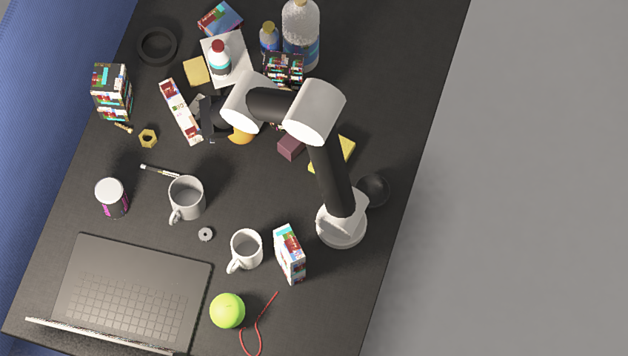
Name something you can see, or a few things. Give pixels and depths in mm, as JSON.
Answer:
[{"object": "bottle", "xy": [219, 60], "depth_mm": 3001}, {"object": "laptop", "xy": [129, 295], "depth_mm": 2981}]

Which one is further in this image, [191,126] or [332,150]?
[191,126]

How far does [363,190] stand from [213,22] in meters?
0.574

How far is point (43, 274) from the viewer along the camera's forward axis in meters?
3.011

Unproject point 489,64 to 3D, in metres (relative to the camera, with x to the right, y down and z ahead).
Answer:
(0.557, -0.359, 4.077)

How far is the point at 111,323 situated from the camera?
9.700 ft

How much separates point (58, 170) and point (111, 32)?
442 mm

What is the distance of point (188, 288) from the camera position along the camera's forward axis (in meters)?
2.988

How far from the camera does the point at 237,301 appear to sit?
2922 millimetres

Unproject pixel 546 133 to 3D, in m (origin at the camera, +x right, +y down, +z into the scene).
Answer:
(0.724, -0.137, 3.995)

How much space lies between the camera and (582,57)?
4088 millimetres

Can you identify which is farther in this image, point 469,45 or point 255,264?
point 469,45

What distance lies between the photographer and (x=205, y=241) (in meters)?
3.031

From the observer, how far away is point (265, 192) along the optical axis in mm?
3085

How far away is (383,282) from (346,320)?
2.820ft

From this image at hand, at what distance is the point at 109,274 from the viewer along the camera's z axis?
9.838 feet

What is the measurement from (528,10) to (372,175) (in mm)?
1315

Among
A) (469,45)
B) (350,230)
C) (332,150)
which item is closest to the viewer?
(332,150)
